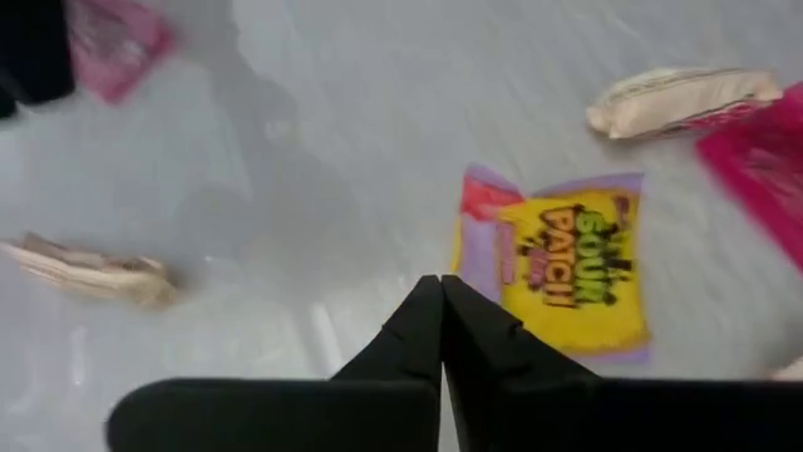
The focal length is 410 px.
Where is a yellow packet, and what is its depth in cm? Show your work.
Position in the image: (567, 234)
Edge pixels: (565, 196), (577, 354)
Apparent size = sqrt((577 - 565)^2 + (354 - 196)^2) = 158 px
Actual size: about 6.1 cm
Depth = focal length * actual size / apparent size = 410 * 6.1 / 158 = 15.8 cm
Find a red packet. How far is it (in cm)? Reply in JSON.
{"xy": [121, 38], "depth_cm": 24.1}
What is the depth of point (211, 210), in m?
0.199
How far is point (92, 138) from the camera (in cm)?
22.2
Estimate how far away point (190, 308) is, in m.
0.184
